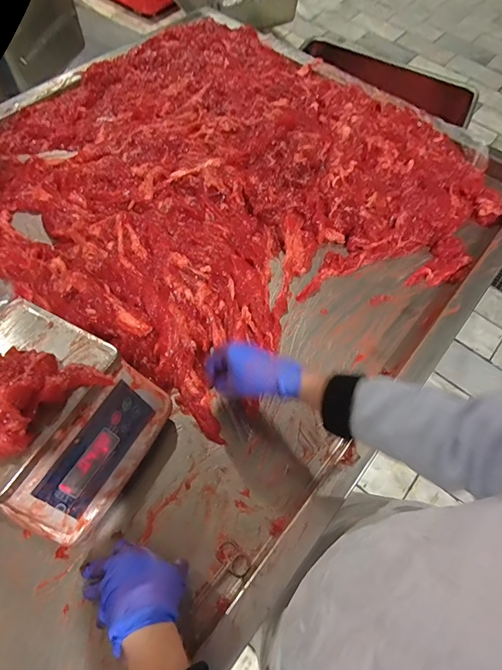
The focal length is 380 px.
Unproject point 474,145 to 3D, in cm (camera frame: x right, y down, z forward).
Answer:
(49.3, -41.5, 90.6)

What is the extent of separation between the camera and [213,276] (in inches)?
26.62

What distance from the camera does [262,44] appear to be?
1.05m

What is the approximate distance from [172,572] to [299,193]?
0.69 meters

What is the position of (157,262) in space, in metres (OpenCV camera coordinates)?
(-0.161, -0.119, 0.650)

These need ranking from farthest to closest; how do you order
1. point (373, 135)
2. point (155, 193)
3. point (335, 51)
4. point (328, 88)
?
1. point (335, 51)
2. point (328, 88)
3. point (373, 135)
4. point (155, 193)

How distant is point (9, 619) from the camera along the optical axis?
1.397ft

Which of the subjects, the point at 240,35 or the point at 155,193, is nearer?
the point at 155,193

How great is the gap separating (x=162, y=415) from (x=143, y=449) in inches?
2.09

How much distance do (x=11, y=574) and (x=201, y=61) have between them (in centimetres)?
110.9

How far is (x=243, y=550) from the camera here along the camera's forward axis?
48.0 centimetres

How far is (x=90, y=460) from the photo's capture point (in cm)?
45.3

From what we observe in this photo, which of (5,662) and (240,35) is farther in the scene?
(240,35)

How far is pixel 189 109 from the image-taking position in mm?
907

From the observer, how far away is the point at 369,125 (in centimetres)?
88.7

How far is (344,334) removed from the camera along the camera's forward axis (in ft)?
2.25

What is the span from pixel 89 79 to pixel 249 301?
28.07 inches

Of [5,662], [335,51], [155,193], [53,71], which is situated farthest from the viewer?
[53,71]

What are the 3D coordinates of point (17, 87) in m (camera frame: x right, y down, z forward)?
(-1.077, -1.127, 1.798)

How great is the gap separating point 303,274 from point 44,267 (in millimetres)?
467

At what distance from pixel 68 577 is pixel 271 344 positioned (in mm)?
441

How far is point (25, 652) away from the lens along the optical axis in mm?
411

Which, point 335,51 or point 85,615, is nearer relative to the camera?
point 85,615
